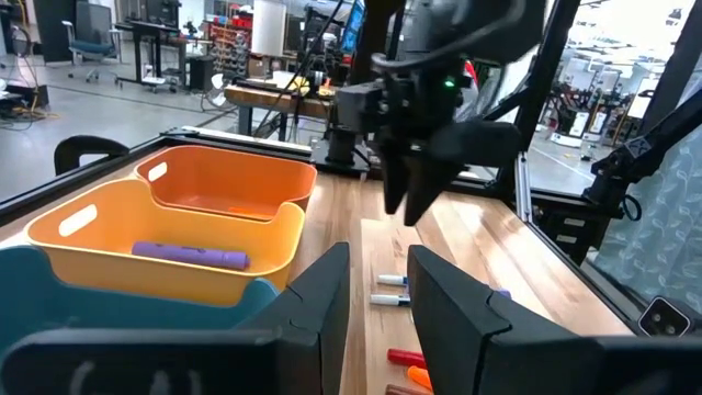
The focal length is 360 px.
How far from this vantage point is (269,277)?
27.1cm

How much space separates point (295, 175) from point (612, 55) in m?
4.663

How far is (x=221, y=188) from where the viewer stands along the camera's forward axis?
22.05 inches

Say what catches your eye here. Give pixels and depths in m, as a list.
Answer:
- purple marker [189, 255]: 0.363 m
- yellow-orange bin [197, 282]: 0.266 m
- orange bin [237, 188]: 0.558 m

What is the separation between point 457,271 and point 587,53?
5.031m

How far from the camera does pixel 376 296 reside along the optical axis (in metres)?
0.399

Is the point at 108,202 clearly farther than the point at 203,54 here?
No

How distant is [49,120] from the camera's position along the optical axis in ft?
10.137

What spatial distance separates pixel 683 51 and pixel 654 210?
1444 millimetres

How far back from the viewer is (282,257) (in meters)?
0.403

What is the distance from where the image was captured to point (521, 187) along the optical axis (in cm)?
74.0

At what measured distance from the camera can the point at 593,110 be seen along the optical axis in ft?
13.261

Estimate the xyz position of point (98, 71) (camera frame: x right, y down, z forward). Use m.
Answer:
(-3.238, -1.615, 4.440)

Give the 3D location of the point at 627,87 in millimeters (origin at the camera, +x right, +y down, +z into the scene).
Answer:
(2995, -1229, 3840)

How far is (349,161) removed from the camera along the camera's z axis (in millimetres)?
762

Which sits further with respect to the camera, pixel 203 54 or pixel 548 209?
pixel 203 54

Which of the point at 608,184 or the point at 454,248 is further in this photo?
the point at 608,184

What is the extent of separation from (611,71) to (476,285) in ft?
16.498
